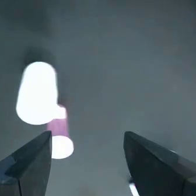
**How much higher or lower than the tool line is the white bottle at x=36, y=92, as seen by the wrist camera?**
1.1 centimeters up

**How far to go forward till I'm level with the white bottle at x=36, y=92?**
5.9 centimeters

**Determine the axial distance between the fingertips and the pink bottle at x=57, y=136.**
6.1 centimeters

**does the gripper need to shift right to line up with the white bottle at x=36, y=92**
No

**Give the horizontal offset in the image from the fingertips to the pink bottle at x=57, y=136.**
2.3 centimeters to the left

